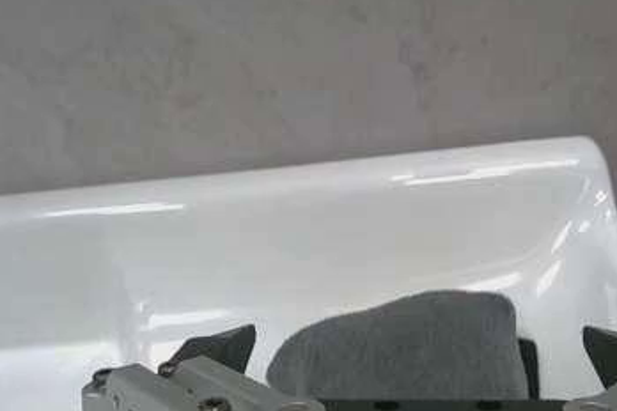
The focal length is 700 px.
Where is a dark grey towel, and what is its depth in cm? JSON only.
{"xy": [437, 344], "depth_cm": 23.8}
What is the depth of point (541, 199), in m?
0.312
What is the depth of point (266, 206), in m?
0.310
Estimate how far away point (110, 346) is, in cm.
31.4
